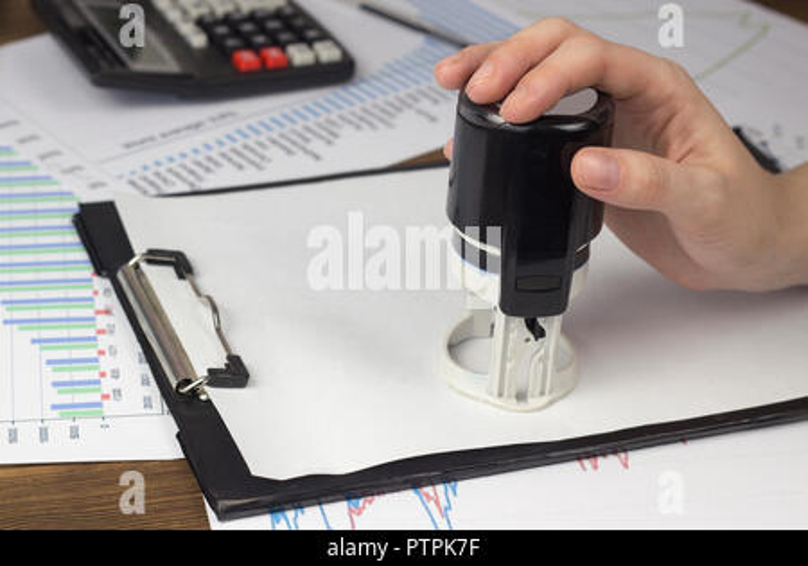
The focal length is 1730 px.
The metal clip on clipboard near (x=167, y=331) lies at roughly 0.851 m from the camera.
